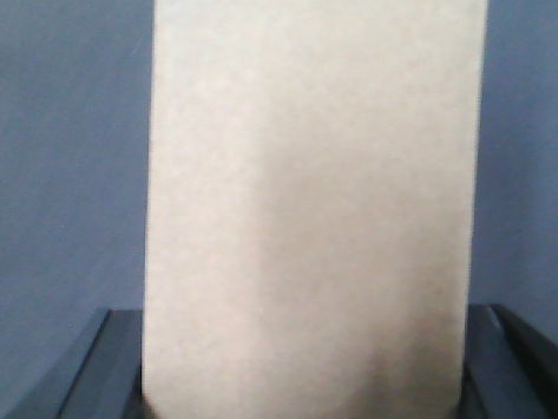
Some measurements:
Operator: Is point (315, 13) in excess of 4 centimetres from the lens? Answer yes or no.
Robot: Yes
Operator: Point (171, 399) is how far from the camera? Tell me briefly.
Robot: About 9.0 centimetres from the camera.
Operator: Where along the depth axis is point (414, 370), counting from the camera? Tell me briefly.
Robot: Approximately 8.9 centimetres.
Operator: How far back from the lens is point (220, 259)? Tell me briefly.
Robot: Roughly 8.9 centimetres from the viewpoint.
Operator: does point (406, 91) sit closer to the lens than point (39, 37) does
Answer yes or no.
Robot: Yes
